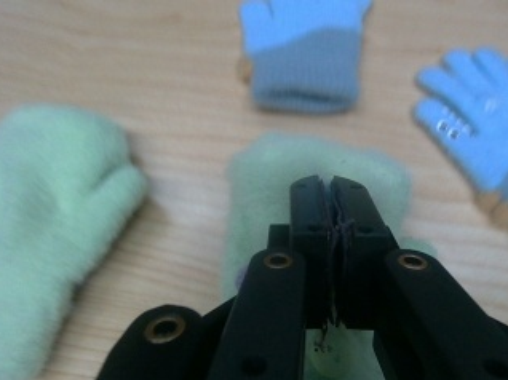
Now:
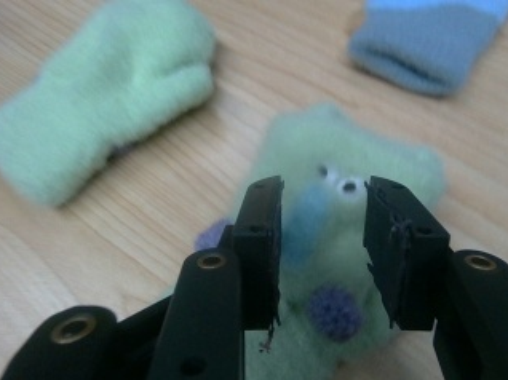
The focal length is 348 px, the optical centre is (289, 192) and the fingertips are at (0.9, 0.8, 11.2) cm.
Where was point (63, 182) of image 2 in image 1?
[37, 348]
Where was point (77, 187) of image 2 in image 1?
[52, 344]
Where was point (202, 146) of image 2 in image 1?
[160, 241]
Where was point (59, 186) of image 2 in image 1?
[34, 354]
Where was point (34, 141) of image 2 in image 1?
out of view
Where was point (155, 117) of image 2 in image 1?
[105, 236]
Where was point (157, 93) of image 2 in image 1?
[95, 211]
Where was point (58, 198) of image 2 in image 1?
[37, 367]
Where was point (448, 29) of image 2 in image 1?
[326, 52]
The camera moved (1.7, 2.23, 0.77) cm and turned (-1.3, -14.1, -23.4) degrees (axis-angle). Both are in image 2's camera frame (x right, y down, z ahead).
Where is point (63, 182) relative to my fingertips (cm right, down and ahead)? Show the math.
Same point in image 1: (37, 348)
Lens distortion: small
With the camera's turn undone = (37, 348) rotated by (1.3, 14.1, 23.4) degrees = (117, 237)
Disparity in y = 237 - 182 = 55 px
Pixels from centre = 237 - 192 = 45 px
Depth = (focal length × move down - pixels from centre × move ahead) / disparity = (348 × 2.23 - 45 × 0.77) / 55 = (776.04 - 34.65) / 55 = 741.39 / 55 = 13.5 cm
Right of the camera = (x - centre x) × depth / focal length = (63 - 289) × 13.5 / 348 = -8.8 cm
Down from the camera = (y - centre y) × depth / focal length = (182 - 192) × 13.5 / 348 = -0.4 cm
From the fingertips = (right, down, depth) - fingertips = (-8.8, -0.4, 13.5) - (0.9, 0.8, 11.2) = (-9.7, -1.2, 2.3) cm
Between the fingers? no
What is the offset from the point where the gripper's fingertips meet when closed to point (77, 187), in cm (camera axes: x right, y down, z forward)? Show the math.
Same point in image 1: (52, 344)
Lens distortion: small
With the camera's turn undone = (52, 344) rotated by (1.3, 14.1, 23.4) degrees = (129, 240)
Disparity in y = 240 - 187 = 53 px
Pixels from centre = 240 - 192 = 48 px
Depth = (focal length × move down - pixels from centre × move ahead) / disparity = (348 × 2.23 - 48 × 0.77) / 53 = (776.04 - 36.96) / 53 = 739.08 / 53 = 13.9 cm
Right of the camera = (x - centre x) × depth / focal length = (77 - 289) × 13.9 / 348 = -8.5 cm
Down from the camera = (y - centre y) × depth / focal length = (187 - 192) × 13.9 / 348 = -0.2 cm
From the fingertips = (right, down, depth) - fingertips = (-8.5, -0.2, 13.9) - (0.9, 0.8, 11.2) = (-9.4, -1.0, 2.7) cm
Between the fingers? no
